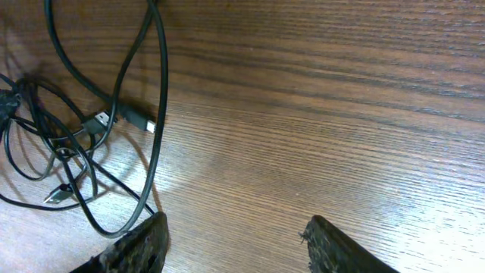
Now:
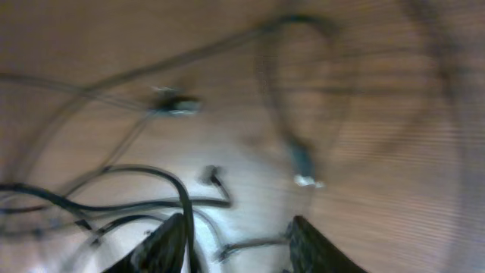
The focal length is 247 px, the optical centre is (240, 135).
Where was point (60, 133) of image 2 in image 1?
out of view
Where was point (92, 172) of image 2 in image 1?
out of view
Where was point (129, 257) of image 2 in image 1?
on the gripper
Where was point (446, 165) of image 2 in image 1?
[222, 155]
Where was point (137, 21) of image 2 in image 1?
out of view
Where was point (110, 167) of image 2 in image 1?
out of view
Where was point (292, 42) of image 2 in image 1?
[115, 29]
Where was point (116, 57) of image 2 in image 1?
out of view
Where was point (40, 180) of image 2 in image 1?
out of view
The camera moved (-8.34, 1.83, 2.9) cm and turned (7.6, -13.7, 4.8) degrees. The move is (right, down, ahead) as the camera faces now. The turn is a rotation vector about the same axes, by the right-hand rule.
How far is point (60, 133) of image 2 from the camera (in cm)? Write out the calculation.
Match in image 1: out of view, so can't triangulate
Depth: about 37.3 cm
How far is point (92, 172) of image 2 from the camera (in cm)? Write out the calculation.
Match in image 1: out of view, so can't triangulate
Depth: about 34.1 cm
